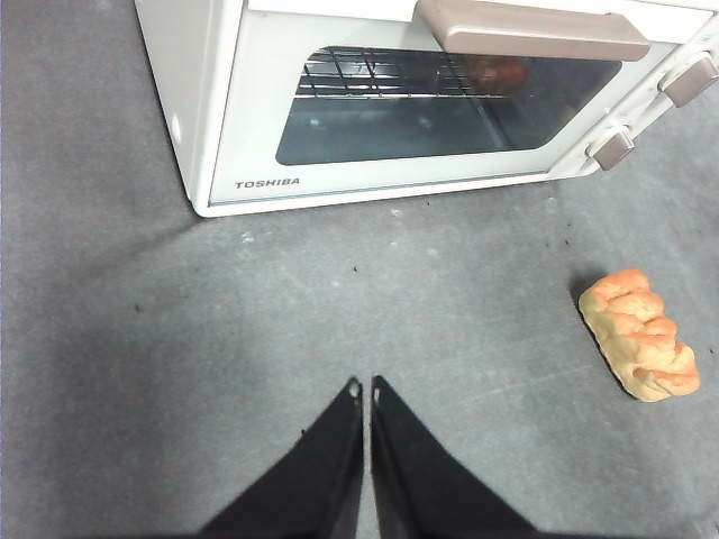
the dark grey table seen at column 169, row 338 range from camera: 302 mm
point-to-point distance the dark grey table seen at column 169, row 338–the spot at column 661, row 226: 496 mm
nearer the camera, the spot at column 552, row 308 or the spot at column 174, row 113: The spot at column 174, row 113
depth of the spot at column 216, row 366: 305 mm
camera-nearest of the spot at column 588, row 209 and the spot at column 481, row 307: The spot at column 481, row 307
sensor-to-spot at column 580, row 43 distance: 245 mm
the spot at column 174, row 113 → the spot at column 588, row 209 length: 391 mm
